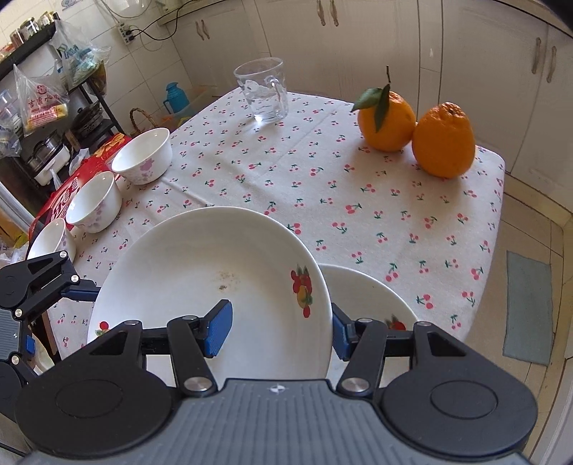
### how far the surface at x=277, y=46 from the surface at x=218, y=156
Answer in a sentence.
The actual distance between the surface at x=277, y=46 and the surface at x=218, y=156 is close to 1.06 m.

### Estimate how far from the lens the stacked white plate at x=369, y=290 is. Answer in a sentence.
The stacked white plate at x=369, y=290 appears at a camera distance of 0.19 m.

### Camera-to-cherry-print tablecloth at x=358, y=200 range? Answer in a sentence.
The distance between the lens and the cherry-print tablecloth at x=358, y=200 is 0.28 m.

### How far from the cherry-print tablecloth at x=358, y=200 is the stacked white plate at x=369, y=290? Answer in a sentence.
The Euclidean distance from the stacked white plate at x=369, y=290 to the cherry-print tablecloth at x=358, y=200 measures 0.12 m.

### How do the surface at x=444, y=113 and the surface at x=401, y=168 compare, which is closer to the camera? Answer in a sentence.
Of the surface at x=444, y=113 and the surface at x=401, y=168, the camera is closer to the surface at x=444, y=113.

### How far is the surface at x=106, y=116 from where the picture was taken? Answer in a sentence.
Measured from the camera, the surface at x=106, y=116 is 1.26 m away.

